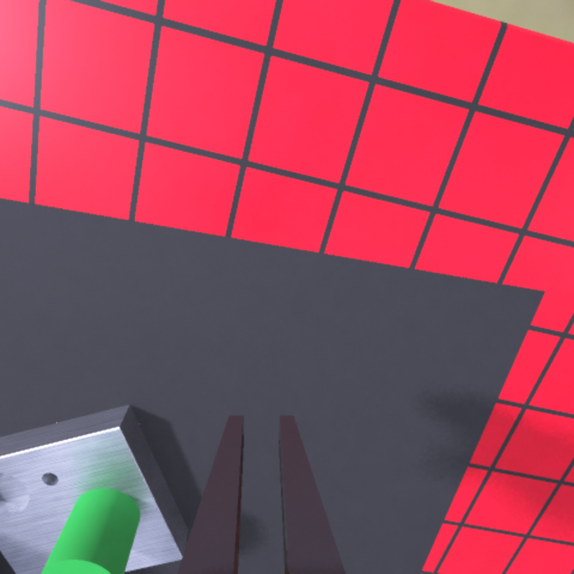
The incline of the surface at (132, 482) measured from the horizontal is 0°.
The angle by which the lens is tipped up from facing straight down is 20°.
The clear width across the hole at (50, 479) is 0.009 m.
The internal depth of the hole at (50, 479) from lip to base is 0.007 m.
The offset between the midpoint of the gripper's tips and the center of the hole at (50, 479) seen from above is 0.145 m.
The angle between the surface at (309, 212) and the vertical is 90°.
